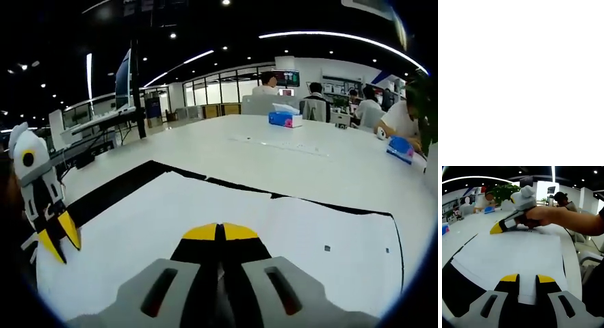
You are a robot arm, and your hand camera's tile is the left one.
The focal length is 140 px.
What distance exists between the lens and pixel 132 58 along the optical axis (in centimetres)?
36.5

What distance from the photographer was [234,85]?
5.15 metres

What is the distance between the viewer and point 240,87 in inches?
203.06

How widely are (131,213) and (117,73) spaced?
77.2 centimetres

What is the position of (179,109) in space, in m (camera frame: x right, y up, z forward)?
(-1.639, 2.154, 5.387)

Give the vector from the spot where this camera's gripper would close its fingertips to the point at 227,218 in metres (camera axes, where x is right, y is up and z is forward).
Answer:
(-0.003, -0.004, 0.016)

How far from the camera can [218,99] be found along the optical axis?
5.44m

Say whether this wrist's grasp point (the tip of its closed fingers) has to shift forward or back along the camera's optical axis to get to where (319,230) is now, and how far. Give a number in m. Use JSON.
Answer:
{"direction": "back", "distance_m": 0.026}

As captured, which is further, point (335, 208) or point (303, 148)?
point (303, 148)

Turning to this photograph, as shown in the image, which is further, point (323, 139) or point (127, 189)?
point (323, 139)

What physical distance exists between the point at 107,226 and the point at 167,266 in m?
0.15

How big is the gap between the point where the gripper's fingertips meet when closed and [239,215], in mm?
21

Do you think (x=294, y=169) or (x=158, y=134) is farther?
(x=158, y=134)

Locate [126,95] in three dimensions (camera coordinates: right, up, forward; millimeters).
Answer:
(-342, 247, 409)

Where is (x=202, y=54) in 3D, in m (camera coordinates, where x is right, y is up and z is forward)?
(-0.556, 3.466, 3.651)

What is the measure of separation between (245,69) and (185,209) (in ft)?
19.99

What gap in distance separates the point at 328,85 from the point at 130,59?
193.61 inches

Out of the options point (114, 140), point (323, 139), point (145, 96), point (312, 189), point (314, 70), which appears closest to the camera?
point (312, 189)

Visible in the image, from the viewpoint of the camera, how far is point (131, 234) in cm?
12.4

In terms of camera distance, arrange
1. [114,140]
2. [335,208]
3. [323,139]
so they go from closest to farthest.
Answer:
[335,208] → [323,139] → [114,140]

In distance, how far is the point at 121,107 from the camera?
506 millimetres

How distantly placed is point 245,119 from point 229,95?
5.11 m

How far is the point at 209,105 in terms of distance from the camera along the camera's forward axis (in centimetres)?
550.8

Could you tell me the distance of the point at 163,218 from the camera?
149 mm

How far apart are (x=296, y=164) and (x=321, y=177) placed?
60 millimetres

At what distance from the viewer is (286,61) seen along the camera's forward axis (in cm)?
356.8

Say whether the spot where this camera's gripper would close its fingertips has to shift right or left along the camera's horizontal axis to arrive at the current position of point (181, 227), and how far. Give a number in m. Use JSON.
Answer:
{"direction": "left", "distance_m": 0.051}
